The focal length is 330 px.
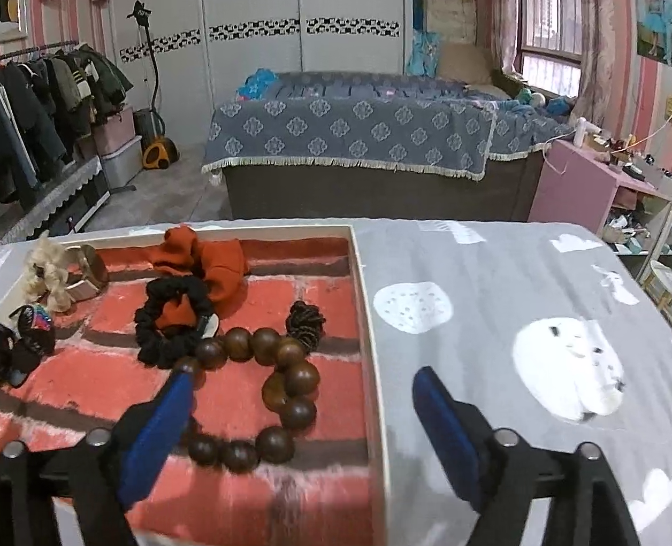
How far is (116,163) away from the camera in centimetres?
219.0

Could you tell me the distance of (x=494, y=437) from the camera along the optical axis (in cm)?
6.8

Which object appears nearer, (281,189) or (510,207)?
(281,189)

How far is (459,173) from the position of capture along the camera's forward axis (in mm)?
1462

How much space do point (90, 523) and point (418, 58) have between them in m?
3.63

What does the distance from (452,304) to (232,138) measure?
128.2cm

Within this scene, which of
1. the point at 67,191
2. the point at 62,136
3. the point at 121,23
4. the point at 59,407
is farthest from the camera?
the point at 121,23

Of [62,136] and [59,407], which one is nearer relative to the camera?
[59,407]

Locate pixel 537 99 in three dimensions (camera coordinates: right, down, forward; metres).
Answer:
(1.740, -1.446, 2.105)

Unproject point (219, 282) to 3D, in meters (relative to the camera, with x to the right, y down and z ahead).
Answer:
(-0.080, 0.007, 0.218)

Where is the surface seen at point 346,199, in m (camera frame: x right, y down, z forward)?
(0.053, -0.347, 1.543)

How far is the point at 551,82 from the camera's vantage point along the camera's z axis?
216.4 centimetres

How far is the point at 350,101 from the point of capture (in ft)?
4.10

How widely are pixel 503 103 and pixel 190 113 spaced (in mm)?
2907

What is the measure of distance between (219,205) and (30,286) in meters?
1.90

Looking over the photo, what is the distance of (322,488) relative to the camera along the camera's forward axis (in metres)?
0.14

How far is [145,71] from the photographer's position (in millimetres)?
2483

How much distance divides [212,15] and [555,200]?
3.23 meters

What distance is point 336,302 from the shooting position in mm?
251

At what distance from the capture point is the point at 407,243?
1.027 feet

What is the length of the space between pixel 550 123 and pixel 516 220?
23.93 inches

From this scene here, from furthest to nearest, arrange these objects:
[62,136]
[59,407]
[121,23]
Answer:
[121,23], [62,136], [59,407]

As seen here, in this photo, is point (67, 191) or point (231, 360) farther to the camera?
point (67, 191)
